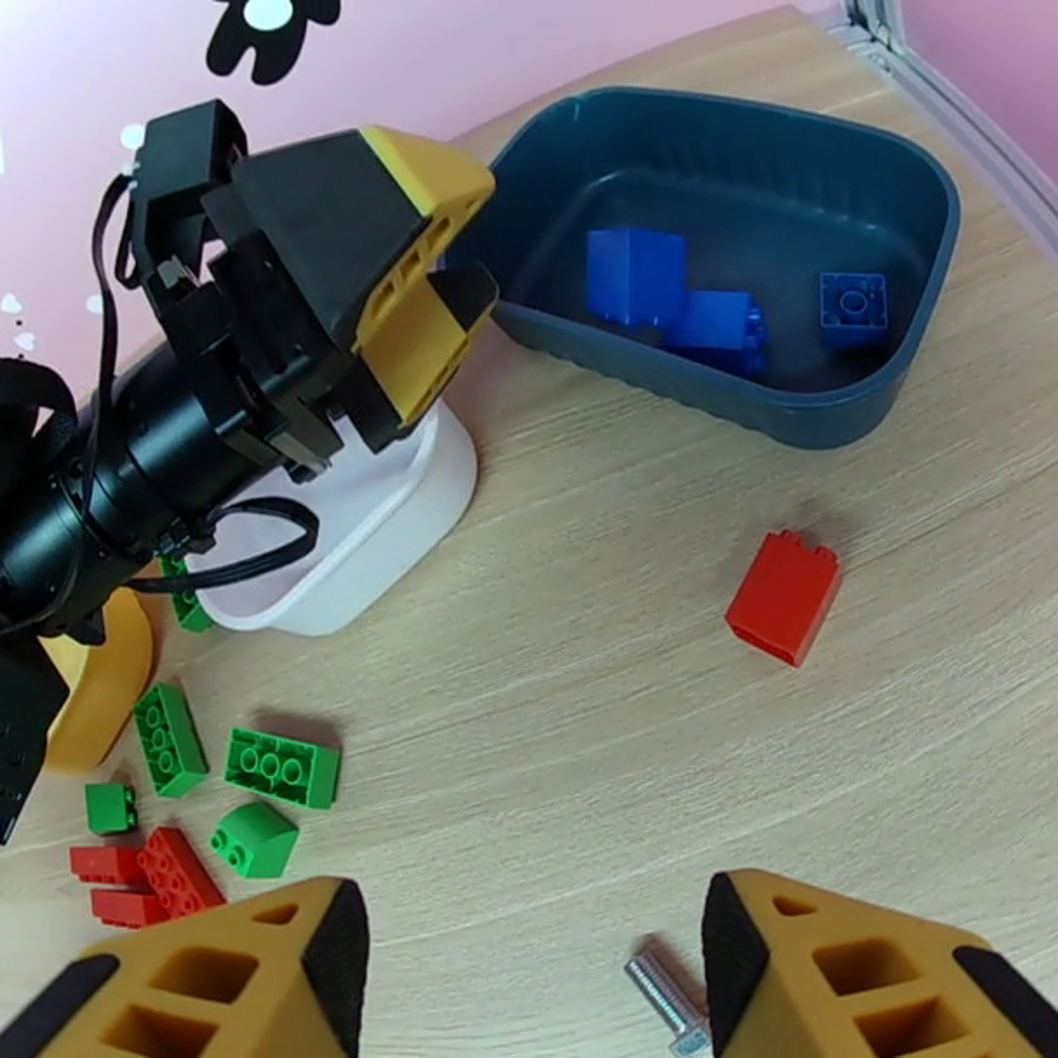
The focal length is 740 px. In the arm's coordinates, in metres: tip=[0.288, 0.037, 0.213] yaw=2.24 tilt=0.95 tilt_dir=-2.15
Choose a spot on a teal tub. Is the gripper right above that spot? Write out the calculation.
Teal tub: pixel (710, 157)
Where the gripper would land: (739, 857)
Error right in the image ≈ 0.039 m (measured parallel to the ground, though from here the point appears left of the landing spot)
Error up in the image ≈ 0.345 m
Image right, in the arm's axes = (cos(yaw), sin(yaw)) = (cos(2.24), sin(2.24)) = (-0.620, 0.784)
Image up, in the arm's axes = (-sin(yaw), cos(yaw)) = (-0.784, -0.620)
Move = error right · image right + error up · image up = 0.039 · (-0.620, 0.784) + 0.345 · (-0.784, -0.620) = (-0.295, -0.183) m
Target = tip + move = (0.288, 0.037) + (-0.295, -0.183) = (-0.007, -0.146) m
Distance to move = √((-0.295)² + (-0.183)²) = 0.347 m
Lined up (within 0.02 m)? 0.347 ≥ 0.02, so no
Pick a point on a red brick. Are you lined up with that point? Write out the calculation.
Red brick: pixel (782, 595)
Where the gripper would land: (739, 857)
Error right in the image ≈ 0.027 m
Error up in the image ≈ 0.096 m
Image right, in the arm's axes = (cos(yaw), sin(yaw)) = (cos(2.24), sin(2.24)) = (-0.620, 0.784)
Image up, in the arm's axes = (-sin(yaw), cos(yaw)) = (-0.784, -0.620)
Move = error right · image right + error up · image up = 0.027 · (-0.620, 0.784) + 0.096 · (-0.784, -0.620) = (-0.092, -0.038) m
Target = tip + move = (0.288, 0.037) + (-0.092, -0.038) = (0.196, -0.001) m
Distance to move = √((-0.092)² + (-0.038)²) = 0.100 m
Lined up (within 0.02 m)? 0.100 ≥ 0.02, so no
